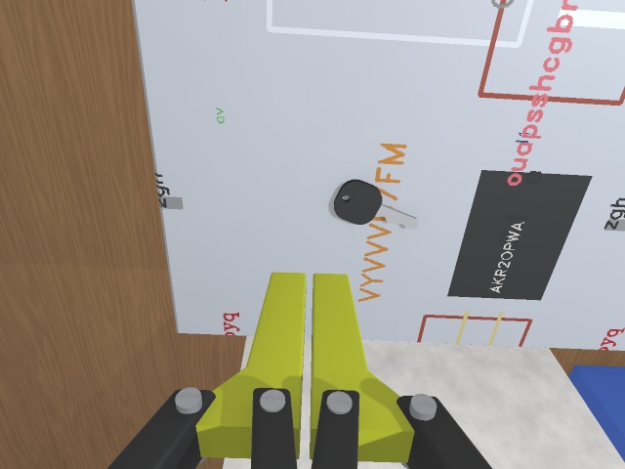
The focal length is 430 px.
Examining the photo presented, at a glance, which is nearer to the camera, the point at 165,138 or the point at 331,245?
the point at 165,138

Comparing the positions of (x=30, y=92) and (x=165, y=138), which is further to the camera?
(x=30, y=92)

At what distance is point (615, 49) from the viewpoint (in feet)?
0.622

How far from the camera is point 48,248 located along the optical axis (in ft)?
4.039

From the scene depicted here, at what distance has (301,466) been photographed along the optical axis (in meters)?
0.572

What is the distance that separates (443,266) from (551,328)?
9.0 cm

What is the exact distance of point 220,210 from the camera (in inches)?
9.01

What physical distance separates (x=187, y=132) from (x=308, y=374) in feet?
1.895

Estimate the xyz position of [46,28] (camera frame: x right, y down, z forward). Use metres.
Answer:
(-0.589, -0.455, 0.944)

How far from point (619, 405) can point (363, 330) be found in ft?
4.892

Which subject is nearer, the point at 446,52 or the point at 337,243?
the point at 446,52

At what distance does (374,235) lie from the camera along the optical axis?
0.237 meters

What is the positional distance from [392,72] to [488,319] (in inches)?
6.48

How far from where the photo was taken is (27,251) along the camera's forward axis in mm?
1236

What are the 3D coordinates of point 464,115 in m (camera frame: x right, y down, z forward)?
(0.073, -0.057, 0.204)

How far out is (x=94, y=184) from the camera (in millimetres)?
1131

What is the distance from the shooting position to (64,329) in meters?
1.387

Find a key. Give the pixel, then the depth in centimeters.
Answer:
[367,205], 22.4 centimeters
